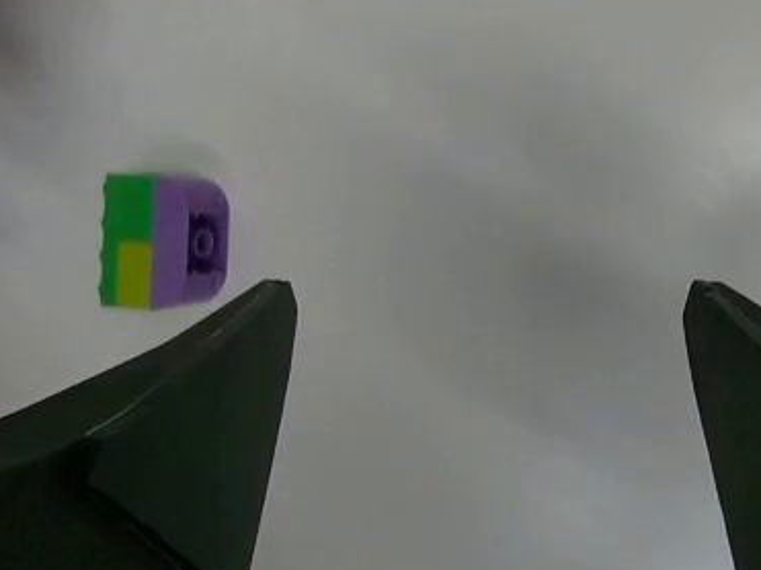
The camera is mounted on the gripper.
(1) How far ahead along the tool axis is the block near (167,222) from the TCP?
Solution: About 5.9in, forward only.
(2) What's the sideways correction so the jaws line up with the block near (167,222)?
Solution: It's 5.9in left.
